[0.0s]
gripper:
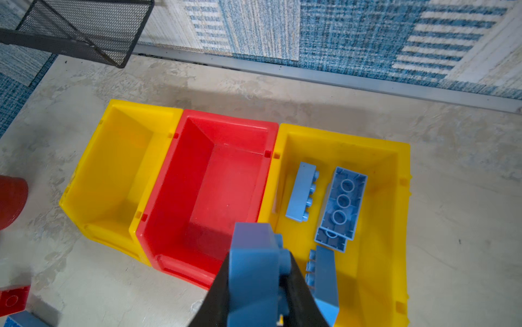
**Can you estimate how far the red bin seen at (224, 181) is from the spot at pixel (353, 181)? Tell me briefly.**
~0.171 metres

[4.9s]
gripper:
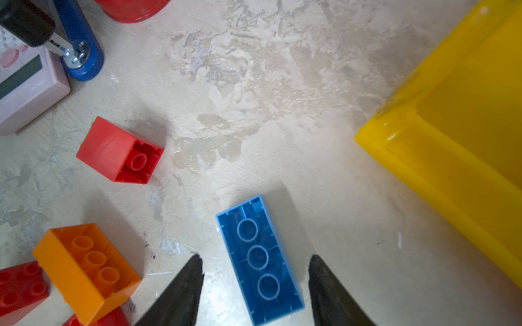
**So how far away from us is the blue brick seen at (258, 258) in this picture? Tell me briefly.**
Roughly 0.124 metres from the viewpoint.

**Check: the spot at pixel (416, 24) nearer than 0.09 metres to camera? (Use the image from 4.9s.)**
no

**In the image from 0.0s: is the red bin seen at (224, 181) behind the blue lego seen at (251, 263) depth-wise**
yes

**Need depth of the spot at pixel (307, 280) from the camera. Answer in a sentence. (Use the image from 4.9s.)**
It's 0.134 metres away.

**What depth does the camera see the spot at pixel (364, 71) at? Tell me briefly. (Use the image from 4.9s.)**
Roughly 0.152 metres.

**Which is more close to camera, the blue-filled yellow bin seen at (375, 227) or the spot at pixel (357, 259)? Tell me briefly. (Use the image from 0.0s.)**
Should be the blue-filled yellow bin seen at (375, 227).

